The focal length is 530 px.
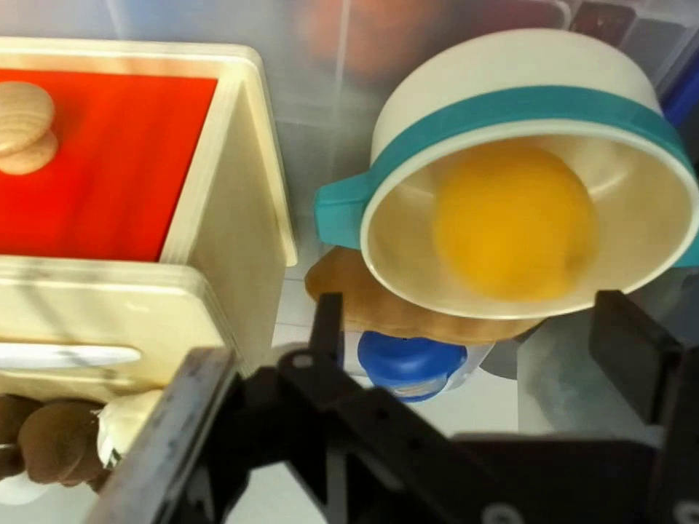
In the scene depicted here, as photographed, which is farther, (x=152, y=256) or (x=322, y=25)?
(x=322, y=25)

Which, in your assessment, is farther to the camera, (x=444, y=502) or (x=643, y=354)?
(x=643, y=354)

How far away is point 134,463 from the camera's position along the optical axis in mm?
89

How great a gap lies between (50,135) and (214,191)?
0.195ft

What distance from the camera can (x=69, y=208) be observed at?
0.177 meters

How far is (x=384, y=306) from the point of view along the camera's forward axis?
0.268 m

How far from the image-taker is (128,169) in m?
0.186

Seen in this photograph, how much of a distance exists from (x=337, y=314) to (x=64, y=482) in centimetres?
17.2

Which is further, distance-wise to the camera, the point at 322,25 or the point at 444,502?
the point at 322,25

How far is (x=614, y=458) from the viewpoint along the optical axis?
89 millimetres

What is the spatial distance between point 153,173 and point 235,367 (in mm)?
95

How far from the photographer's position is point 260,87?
214 mm

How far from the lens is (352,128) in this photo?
0.245 metres

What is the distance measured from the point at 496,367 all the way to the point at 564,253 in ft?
1.168

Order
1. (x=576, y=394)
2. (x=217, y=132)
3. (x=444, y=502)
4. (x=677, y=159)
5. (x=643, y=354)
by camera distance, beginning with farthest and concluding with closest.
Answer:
(x=576, y=394) > (x=217, y=132) > (x=677, y=159) > (x=643, y=354) > (x=444, y=502)

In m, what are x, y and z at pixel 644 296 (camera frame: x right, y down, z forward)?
(0.185, 0.022, 0.327)

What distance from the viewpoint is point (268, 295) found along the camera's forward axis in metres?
0.271

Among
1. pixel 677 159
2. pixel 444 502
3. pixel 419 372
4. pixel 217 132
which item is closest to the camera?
pixel 444 502

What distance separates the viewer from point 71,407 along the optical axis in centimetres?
23.7

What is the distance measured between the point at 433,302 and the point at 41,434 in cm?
17.3

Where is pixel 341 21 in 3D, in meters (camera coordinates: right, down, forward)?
(-0.003, -0.091, 0.202)

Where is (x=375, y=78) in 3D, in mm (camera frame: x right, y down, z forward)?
(11, -76, 221)

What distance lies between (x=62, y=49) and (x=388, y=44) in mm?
128
